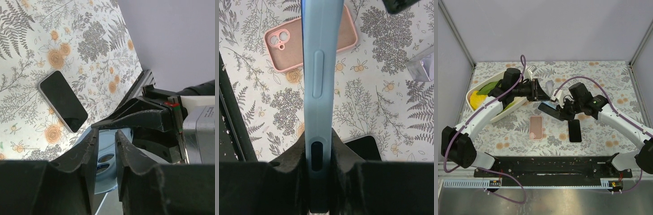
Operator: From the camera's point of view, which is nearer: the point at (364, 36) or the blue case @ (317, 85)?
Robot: The blue case @ (317, 85)
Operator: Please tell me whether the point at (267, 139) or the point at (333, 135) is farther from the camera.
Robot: The point at (267, 139)
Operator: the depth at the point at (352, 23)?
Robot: 29.4cm
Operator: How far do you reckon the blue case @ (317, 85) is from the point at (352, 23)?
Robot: 26.7cm
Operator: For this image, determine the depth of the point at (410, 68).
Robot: 29.1cm
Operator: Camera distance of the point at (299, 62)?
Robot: 30.4cm
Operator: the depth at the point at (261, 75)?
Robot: 31.1cm
